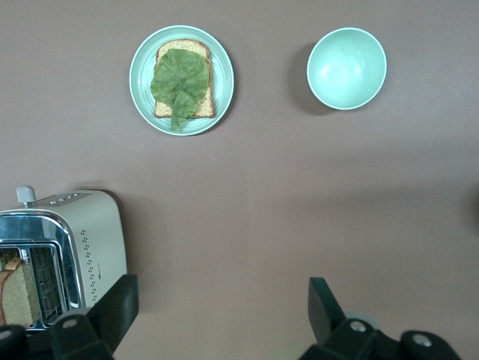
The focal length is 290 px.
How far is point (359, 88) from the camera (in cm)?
53.0
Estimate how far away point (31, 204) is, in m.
0.484
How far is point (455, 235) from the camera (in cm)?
58.9
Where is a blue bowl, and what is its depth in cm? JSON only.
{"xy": [346, 61], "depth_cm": 53.0}
